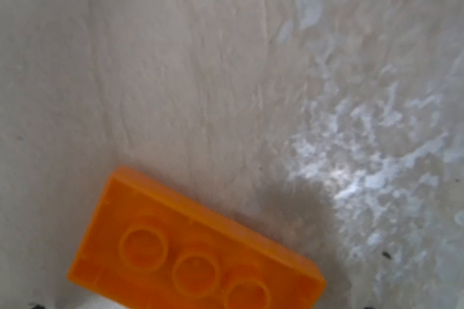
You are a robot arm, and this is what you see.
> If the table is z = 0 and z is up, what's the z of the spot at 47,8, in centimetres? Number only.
0.0
